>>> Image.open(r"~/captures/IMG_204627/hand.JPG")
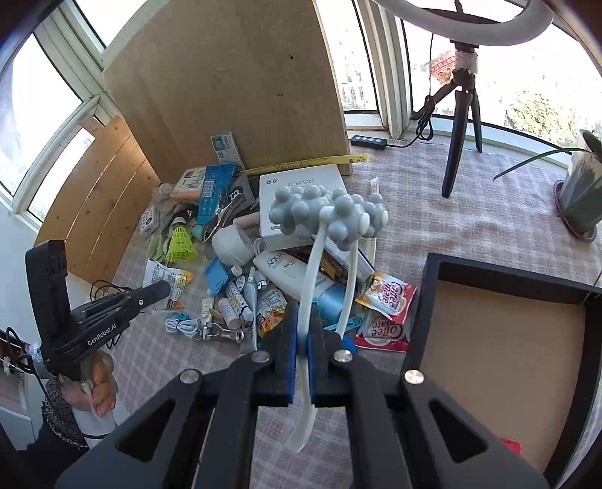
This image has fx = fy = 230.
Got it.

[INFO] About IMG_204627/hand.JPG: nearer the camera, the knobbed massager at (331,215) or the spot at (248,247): the knobbed massager at (331,215)
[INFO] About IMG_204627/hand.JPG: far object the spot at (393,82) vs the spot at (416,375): the spot at (393,82)
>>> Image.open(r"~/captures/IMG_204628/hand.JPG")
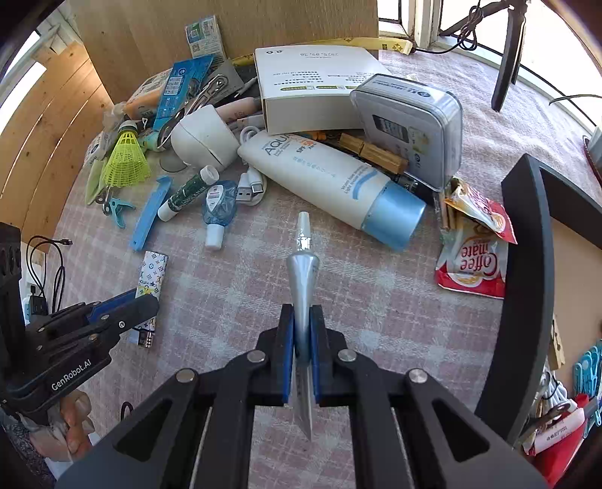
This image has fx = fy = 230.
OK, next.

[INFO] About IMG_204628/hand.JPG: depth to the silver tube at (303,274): 10.9 cm
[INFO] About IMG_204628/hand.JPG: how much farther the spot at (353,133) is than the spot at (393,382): 10.1 cm
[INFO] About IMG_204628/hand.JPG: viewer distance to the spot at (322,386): 6.5 cm
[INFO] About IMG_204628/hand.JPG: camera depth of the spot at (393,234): 12.4 cm
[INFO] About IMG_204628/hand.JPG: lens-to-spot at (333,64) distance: 15.1 cm
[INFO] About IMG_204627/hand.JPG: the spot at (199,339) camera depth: 30.3 cm
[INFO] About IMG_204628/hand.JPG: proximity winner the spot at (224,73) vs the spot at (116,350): the spot at (116,350)
